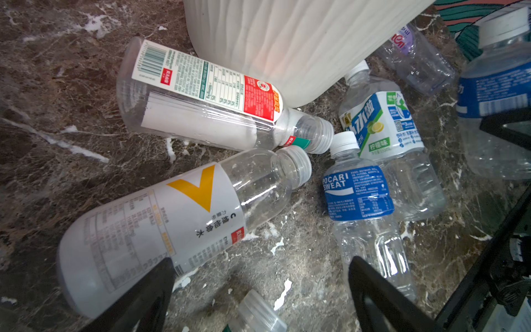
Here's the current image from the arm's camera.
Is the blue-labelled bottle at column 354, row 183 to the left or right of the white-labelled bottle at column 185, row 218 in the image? Right.
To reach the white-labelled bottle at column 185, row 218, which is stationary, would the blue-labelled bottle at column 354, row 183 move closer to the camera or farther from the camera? Closer.
